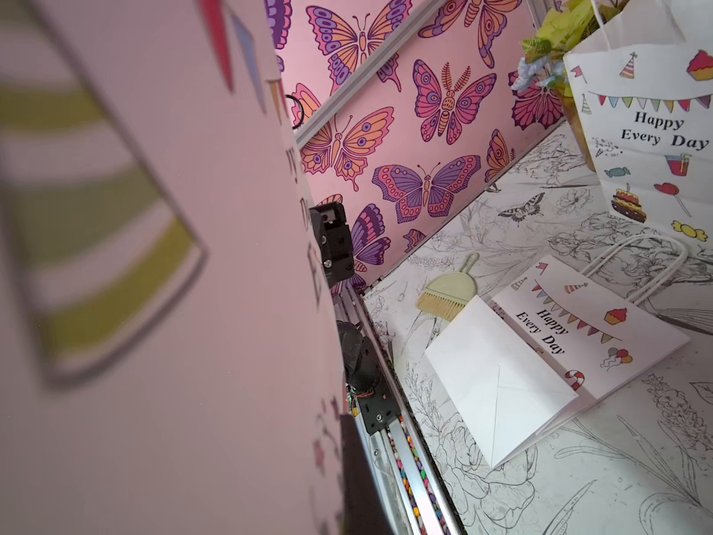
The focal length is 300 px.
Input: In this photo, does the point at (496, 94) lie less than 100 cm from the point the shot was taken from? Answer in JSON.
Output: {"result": true}
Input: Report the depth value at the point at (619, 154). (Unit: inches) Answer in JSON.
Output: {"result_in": 17.0}
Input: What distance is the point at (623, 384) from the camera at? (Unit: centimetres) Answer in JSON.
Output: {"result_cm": 38.8}
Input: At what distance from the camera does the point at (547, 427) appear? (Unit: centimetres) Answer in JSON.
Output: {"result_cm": 40.1}
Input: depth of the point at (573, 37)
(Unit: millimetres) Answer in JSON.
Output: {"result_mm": 474}
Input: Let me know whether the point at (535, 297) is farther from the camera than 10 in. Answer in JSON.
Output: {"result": true}
